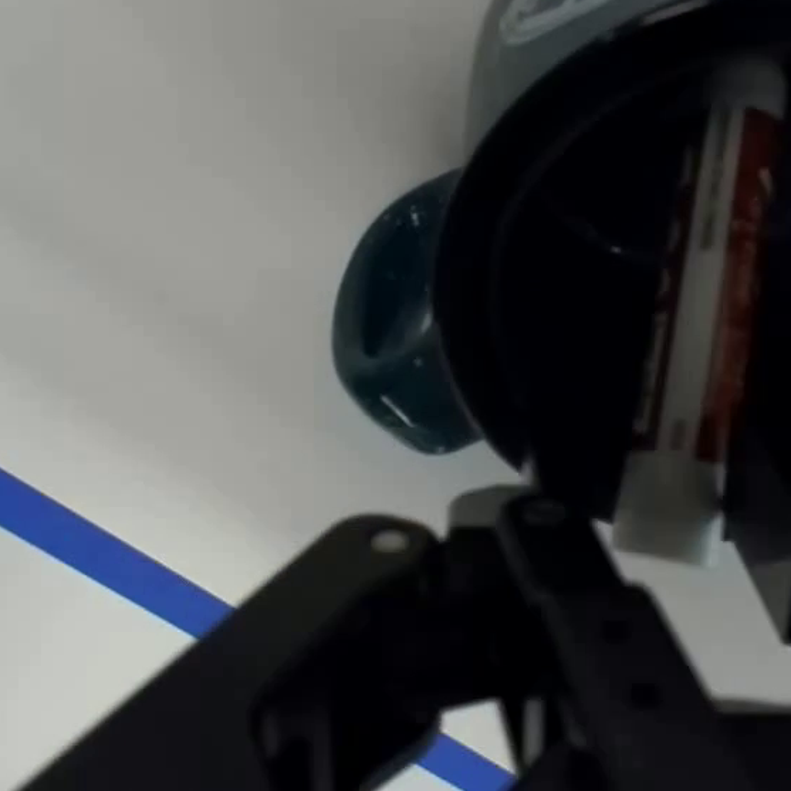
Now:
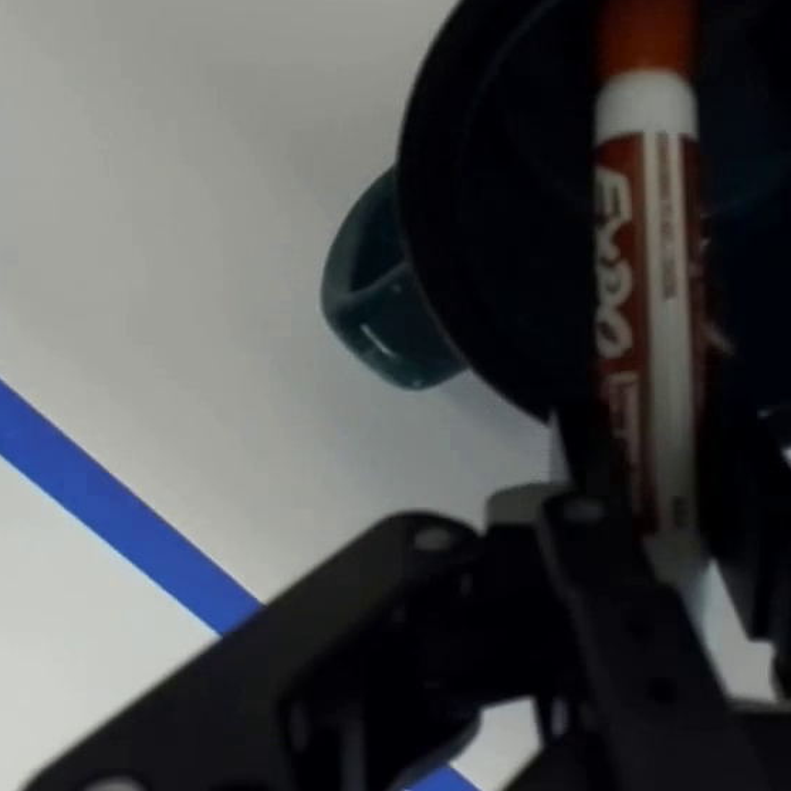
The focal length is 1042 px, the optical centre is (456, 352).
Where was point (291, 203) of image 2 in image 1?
[282, 317]
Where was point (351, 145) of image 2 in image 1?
[330, 261]
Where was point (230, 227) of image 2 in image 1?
[229, 343]
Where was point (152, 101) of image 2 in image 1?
[137, 243]
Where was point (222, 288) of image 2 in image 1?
[230, 396]
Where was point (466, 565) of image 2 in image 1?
on the gripper
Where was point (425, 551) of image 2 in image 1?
on the gripper
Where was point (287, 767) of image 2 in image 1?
on the gripper
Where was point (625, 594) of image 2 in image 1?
on the gripper
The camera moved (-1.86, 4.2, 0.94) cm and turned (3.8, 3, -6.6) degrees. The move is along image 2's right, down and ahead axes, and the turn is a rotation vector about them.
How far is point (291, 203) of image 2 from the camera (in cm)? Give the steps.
In image 1: (282, 317)
Lens distortion: small
Without the rotation = (282, 317) rotated by (-3.8, -3, 6.6) degrees = (227, 363)
Disparity in y = 363 - 203 = 160 px
Pixels from centre = 363 - 352 = 11 px
Depth = (focal length × move down - pixels from centre × move ahead) / disparity = (1042 × 4.2 - 11 × 0.94) / 160 = (4376.4 - 10.34) / 160 = 4366.06 / 160 = 27.3 cm
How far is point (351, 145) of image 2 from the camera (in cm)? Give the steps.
In image 1: (330, 261)
Lens distortion: small
Without the rotation = (330, 261) rotated by (-3.8, -3, 6.6) degrees = (282, 313)
Disparity in y = 313 - 145 = 168 px
Pixels from centre = 313 - 352 = -39 px
Depth = (focal length × move down - pixels from centre × move ahead) / disparity = (1042 × 4.2 - (-39) × 0.94) / 168 = (4376.4 - (-36.66)) / 168 = 4413.06 / 168 = 26.3 cm
